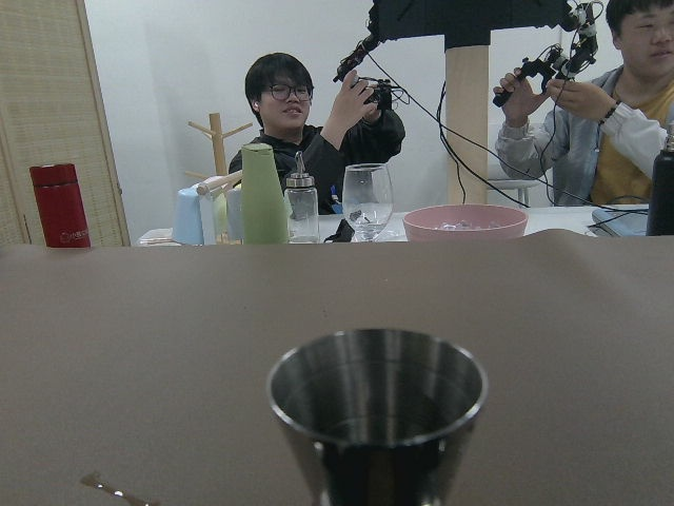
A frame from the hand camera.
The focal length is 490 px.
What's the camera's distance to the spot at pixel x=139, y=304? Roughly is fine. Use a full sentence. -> The spot at pixel x=139, y=304 appears at a camera distance of 50 centimeters.
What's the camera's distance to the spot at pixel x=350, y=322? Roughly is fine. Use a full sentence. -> The spot at pixel x=350, y=322 appears at a camera distance of 42 centimeters.
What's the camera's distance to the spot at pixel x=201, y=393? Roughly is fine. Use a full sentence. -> The spot at pixel x=201, y=393 appears at a camera distance of 32 centimeters.
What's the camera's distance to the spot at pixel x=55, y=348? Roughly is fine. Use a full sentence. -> The spot at pixel x=55, y=348 appears at a camera distance of 41 centimeters.
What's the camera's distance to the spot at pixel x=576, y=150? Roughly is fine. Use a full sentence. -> The spot at pixel x=576, y=150 appears at a camera distance of 145 centimeters.
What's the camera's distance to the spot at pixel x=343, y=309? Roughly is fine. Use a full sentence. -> The spot at pixel x=343, y=309 appears at a camera distance of 44 centimeters.
